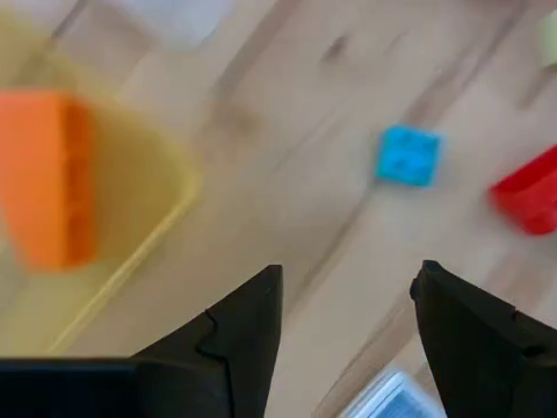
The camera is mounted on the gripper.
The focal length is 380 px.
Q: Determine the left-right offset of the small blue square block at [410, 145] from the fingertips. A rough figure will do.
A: About 5 centimetres right.
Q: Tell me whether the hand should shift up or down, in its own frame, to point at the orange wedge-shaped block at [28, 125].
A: Move up.
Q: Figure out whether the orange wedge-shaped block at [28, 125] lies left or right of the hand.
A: Hmm, left.
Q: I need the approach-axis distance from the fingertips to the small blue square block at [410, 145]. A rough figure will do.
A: 13 centimetres ahead.
